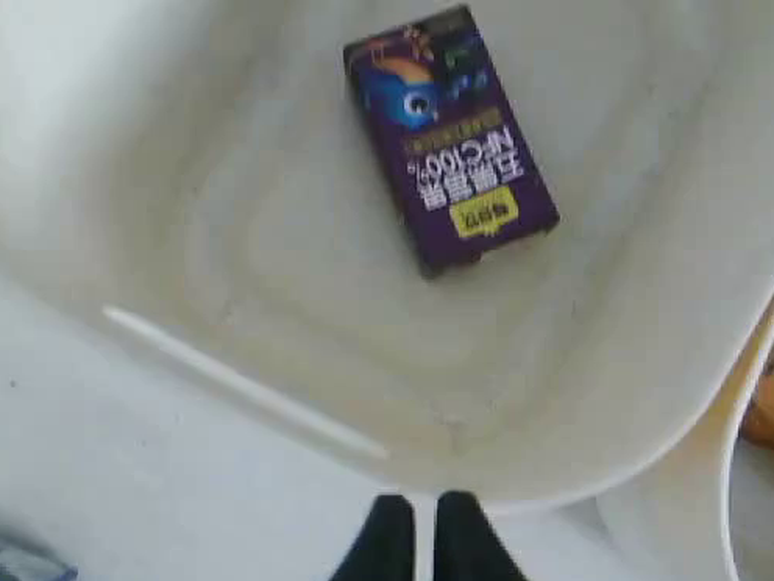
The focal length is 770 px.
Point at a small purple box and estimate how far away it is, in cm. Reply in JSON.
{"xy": [467, 183], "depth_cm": 27.2}
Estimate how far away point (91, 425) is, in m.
0.286
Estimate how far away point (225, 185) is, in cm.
29.9
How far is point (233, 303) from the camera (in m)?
0.293
